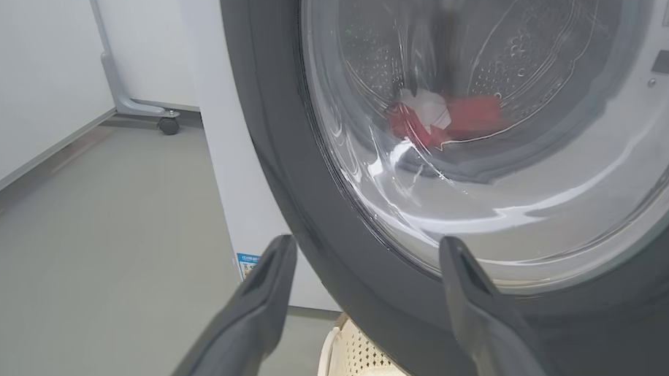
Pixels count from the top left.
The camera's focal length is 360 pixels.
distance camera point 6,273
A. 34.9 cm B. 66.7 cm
B.
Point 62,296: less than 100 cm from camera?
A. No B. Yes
B.
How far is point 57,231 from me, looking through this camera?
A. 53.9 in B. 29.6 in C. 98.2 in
B.
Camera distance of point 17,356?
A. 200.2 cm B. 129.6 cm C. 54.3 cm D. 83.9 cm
C.
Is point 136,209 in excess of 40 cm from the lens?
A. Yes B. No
A.
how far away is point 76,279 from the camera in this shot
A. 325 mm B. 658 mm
B.
